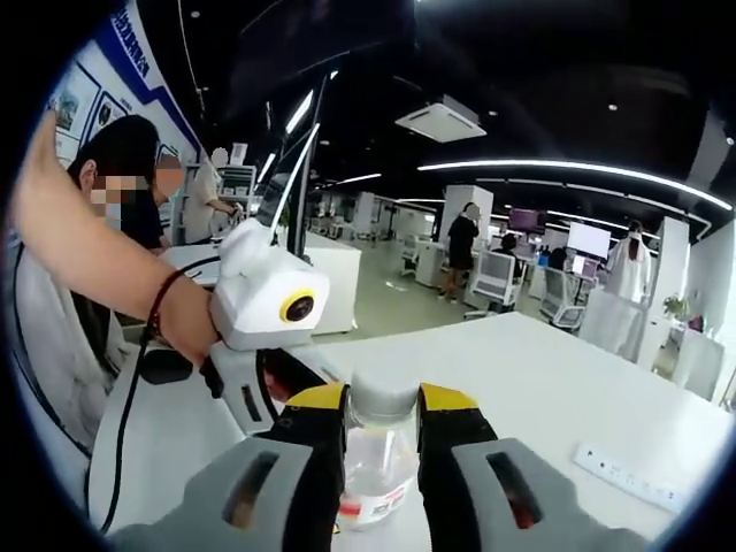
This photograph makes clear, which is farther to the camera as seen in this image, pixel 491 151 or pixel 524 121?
pixel 491 151

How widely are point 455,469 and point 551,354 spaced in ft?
2.147

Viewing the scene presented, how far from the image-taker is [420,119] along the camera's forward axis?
8.799 ft

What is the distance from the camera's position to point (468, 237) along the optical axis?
3.293m

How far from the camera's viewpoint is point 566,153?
2554mm

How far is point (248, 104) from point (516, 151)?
4.472 meters

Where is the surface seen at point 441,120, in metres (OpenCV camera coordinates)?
(0.798, -2.096, 2.608)

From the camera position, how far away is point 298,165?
12.00 inches

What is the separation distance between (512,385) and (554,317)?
2268 millimetres

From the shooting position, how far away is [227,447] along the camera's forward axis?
0.180 m

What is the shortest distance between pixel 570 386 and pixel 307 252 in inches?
67.47

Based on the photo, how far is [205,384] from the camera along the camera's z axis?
26.3cm

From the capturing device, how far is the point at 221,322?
0.130 metres

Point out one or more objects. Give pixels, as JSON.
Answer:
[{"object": "black cable", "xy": [123, 427]}, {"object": "strip", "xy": [633, 477]}]

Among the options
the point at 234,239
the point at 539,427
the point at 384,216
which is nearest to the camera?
the point at 234,239

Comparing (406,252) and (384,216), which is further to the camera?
(384,216)

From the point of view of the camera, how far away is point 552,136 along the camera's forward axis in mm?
2312

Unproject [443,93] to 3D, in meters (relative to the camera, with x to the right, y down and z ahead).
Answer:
(0.767, -2.264, 2.231)
